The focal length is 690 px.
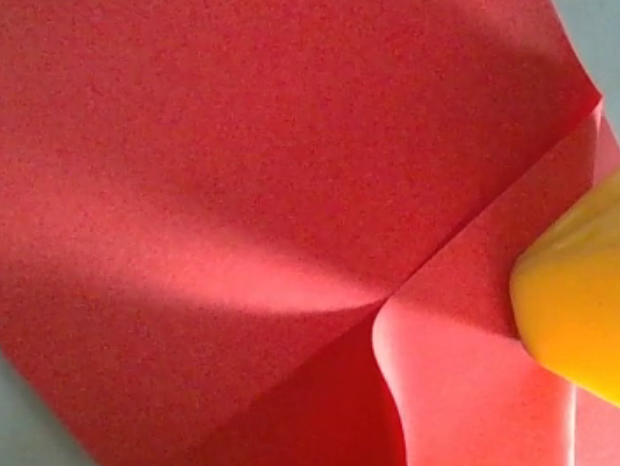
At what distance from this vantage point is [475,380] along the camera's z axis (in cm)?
10.2

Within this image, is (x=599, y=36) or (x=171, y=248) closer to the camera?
(x=171, y=248)

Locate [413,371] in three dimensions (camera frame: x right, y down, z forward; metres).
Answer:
(0.015, 0.020, 0.097)

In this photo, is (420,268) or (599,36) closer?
(420,268)

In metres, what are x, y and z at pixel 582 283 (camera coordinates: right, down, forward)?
(0.037, 0.007, 0.091)

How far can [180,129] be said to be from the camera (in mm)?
84

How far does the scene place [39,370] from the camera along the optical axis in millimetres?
76

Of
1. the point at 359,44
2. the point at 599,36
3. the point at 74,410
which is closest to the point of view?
the point at 74,410

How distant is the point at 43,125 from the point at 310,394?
45mm

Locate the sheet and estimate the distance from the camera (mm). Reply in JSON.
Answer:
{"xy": [199, 102], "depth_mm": 86}

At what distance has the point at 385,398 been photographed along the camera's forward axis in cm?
9.5

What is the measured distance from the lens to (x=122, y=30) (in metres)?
0.082

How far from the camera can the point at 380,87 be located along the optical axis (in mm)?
98

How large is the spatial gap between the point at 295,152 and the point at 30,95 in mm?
31

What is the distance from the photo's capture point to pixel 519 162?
11.0 cm

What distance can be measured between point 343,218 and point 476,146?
27 millimetres

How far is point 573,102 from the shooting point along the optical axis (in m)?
0.117

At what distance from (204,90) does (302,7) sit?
0.019 m
